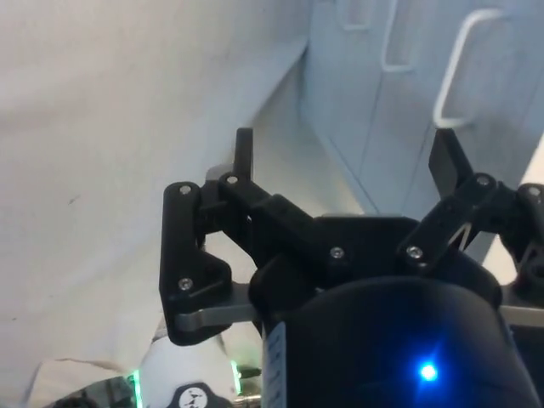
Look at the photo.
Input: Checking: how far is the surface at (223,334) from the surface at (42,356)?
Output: roughly 0.262 m
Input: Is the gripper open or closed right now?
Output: The gripper is open, with its two fingers spread apart.
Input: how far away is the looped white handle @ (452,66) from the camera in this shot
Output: roughly 0.274 m
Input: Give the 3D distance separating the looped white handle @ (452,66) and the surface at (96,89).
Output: roughly 0.376 m
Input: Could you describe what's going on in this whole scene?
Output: A black robotic gripper with a glowing blue light fills the lower part of the view. Beyond it are a pale, cloth-like surface on the left and light blue-grey cabinet fronts with white handles at the upper right. Part of a white device with green lights shows at the bottom left.
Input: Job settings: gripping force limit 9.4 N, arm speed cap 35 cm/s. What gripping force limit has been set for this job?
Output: 9.4 N
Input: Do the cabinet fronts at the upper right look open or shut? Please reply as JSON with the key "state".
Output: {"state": "shut"}
